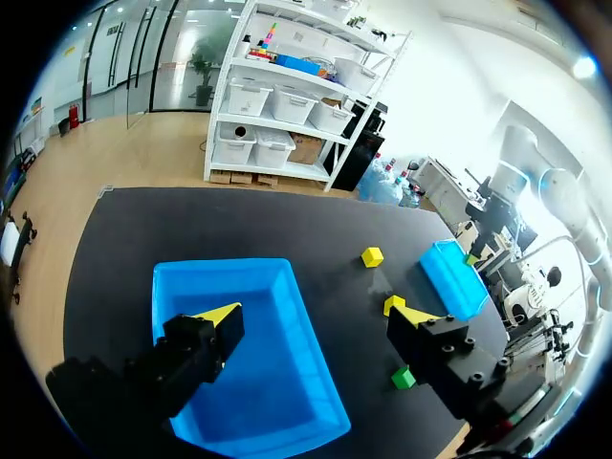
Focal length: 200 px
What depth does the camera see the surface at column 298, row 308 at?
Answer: 22.4cm.
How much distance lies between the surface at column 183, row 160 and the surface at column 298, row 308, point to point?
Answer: 186.8cm.
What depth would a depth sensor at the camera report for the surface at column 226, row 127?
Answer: 119.7cm.
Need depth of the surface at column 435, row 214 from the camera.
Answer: 82.7cm.
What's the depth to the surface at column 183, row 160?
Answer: 145.7cm.
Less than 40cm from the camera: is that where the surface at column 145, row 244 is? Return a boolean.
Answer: True
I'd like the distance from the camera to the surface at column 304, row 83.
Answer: 140.5cm.
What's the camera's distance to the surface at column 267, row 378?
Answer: 20.3cm.
